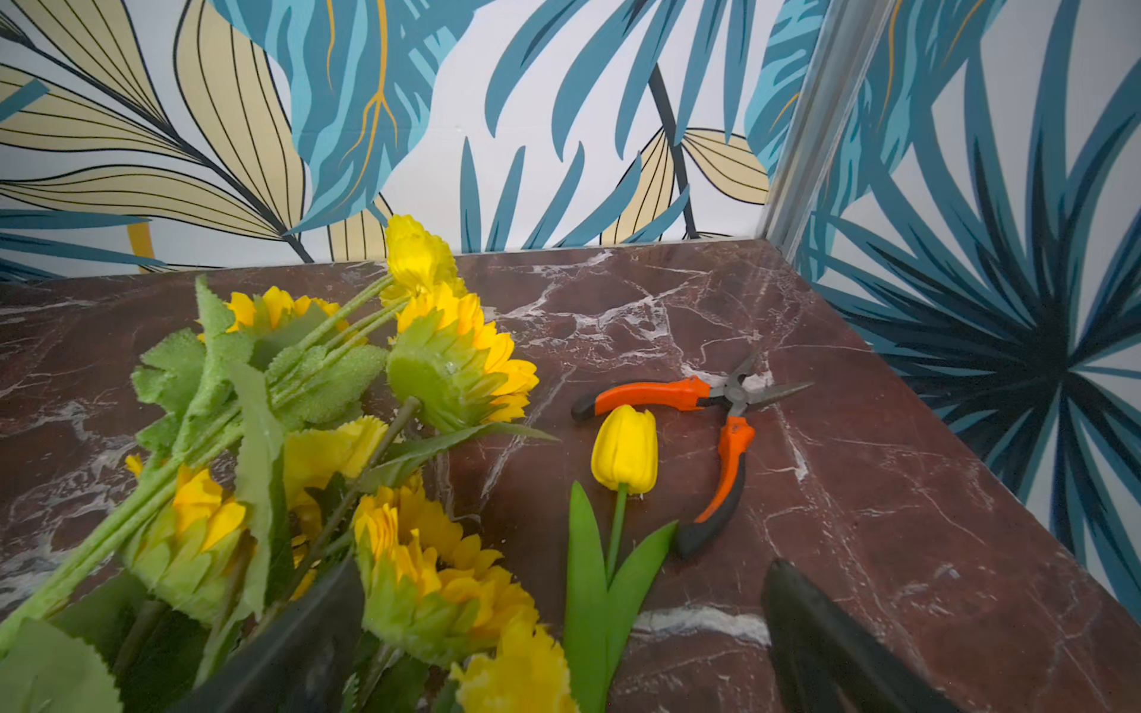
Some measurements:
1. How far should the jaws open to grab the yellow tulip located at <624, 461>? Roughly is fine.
~3 cm
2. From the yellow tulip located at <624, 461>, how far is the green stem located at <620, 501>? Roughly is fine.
~2 cm
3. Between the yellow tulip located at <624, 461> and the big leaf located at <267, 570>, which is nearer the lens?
the big leaf
